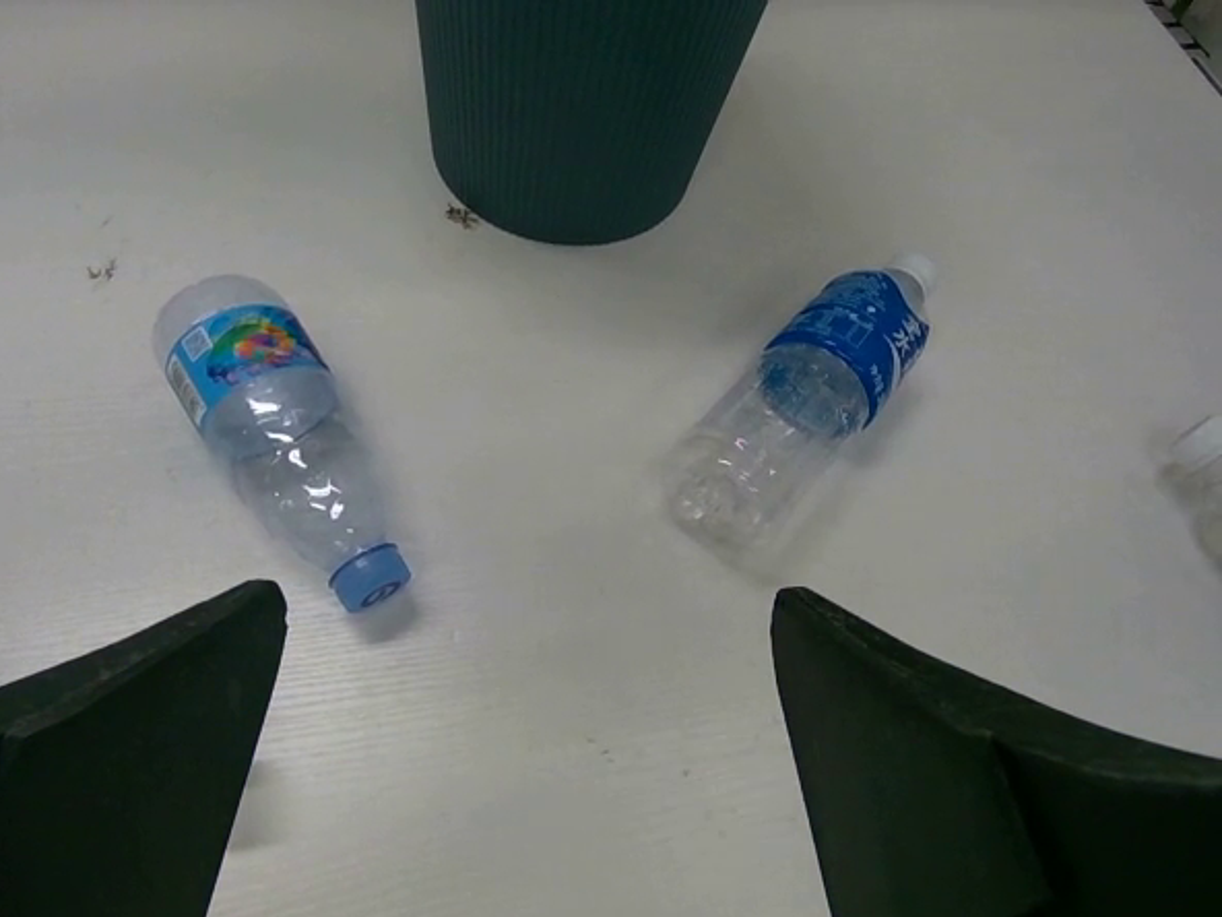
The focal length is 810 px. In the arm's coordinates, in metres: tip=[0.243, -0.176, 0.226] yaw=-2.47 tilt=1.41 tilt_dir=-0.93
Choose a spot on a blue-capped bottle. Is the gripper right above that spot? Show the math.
Blue-capped bottle: at (285, 426)
Spot straight below the gripper: (464, 803)
Offset right in the image ≈ -0.087 m
Offset up in the image ≈ 0.142 m
Image right, in the arm's axes = (cos(yaw), sin(yaw)) = (cos(-2.47), sin(-2.47)) = (-0.783, -0.622)
Image up, in the arm's axes = (-sin(yaw), cos(yaw)) = (0.622, -0.783)
Move = offset right · image right + offset up · image up = -0.087 · (-0.783, -0.622) + 0.142 · (0.622, -0.783) = (0.156, -0.057) m
Target = tip + move = (0.243, -0.176) + (0.156, -0.057) = (0.399, -0.233) m
Distance to move = √(0.156² + (-0.057)²) = 0.166 m
Lined up (within 0.02 m)? 0.166 ≥ 0.02, so no
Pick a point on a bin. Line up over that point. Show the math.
Bin: at (581, 104)
Spot straight below the gripper: (464, 803)
Offset right in the image ≈ 0.033 m
Offset up in the image ≈ 0.302 m
Image right, in the arm's axes = (cos(yaw), sin(yaw)) = (cos(-2.47), sin(-2.47)) = (-0.783, -0.622)
Image up, in the arm's axes = (-sin(yaw), cos(yaw)) = (0.622, -0.783)
Move = offset right · image right + offset up · image up = 0.033 · (-0.783, -0.622) + 0.302 · (0.622, -0.783) = (0.162, -0.257) m
Target = tip + move = (0.243, -0.176) + (0.162, -0.257) = (0.405, -0.433) m
Distance to move = √(0.162² + (-0.257)²) = 0.304 m
Lined up to begin with (within 0.02 m)? 0.304 ≥ 0.02, so no
